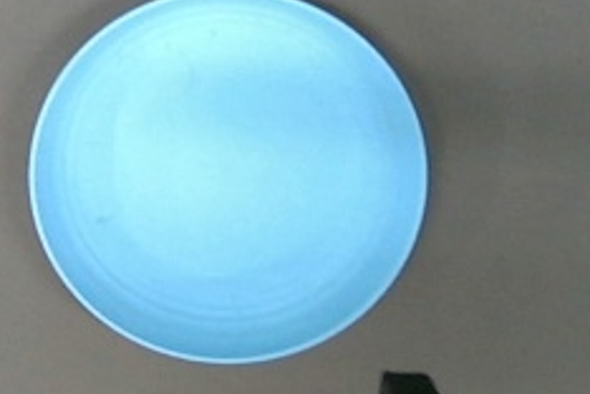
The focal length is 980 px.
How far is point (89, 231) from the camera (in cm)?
51.6
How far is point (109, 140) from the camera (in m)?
0.506
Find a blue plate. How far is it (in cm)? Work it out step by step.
Location: (230, 162)
Opposite edges: (31, 175), (427, 175)
Apparent span = 427 - 31 = 396 px
Real span ≈ 19.9 cm
Depth = focal length × real span / apparent span = 980 × 19.9 / 396 = 49.2 cm
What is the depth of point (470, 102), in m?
0.502
